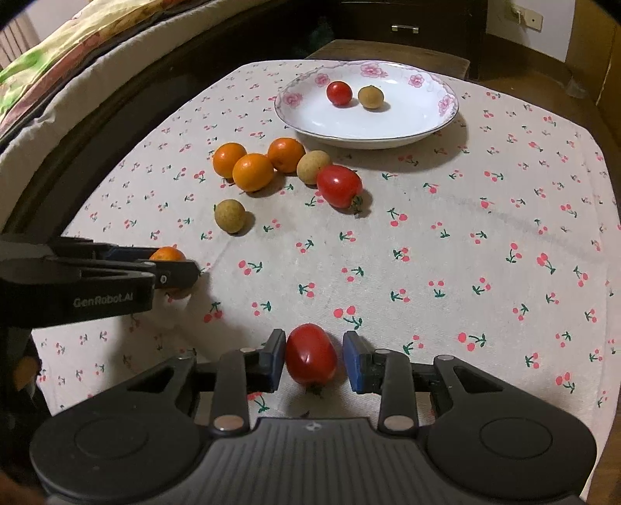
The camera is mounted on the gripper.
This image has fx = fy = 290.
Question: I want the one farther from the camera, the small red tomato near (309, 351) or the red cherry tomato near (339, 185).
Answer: red cherry tomato

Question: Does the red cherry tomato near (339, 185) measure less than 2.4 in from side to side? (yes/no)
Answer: Yes

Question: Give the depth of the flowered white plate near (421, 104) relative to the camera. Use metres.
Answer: 0.264

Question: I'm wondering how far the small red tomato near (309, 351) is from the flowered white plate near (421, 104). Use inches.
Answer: 11.2

